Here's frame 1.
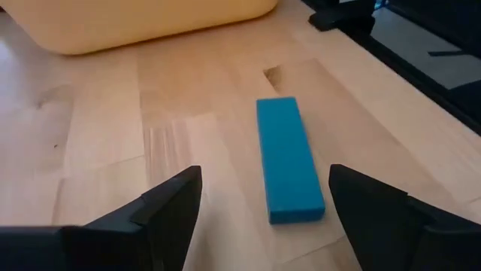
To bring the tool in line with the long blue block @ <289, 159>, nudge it right.
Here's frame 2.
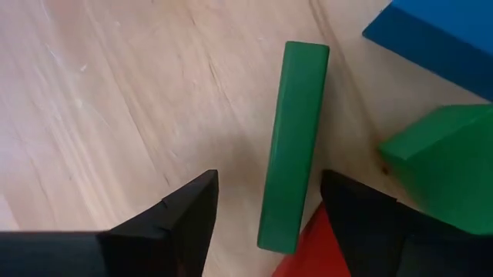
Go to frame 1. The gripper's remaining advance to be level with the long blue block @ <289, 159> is 9 mm.
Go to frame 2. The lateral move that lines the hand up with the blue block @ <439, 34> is 41 mm to the right.
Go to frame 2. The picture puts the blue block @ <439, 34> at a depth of 66 mm.
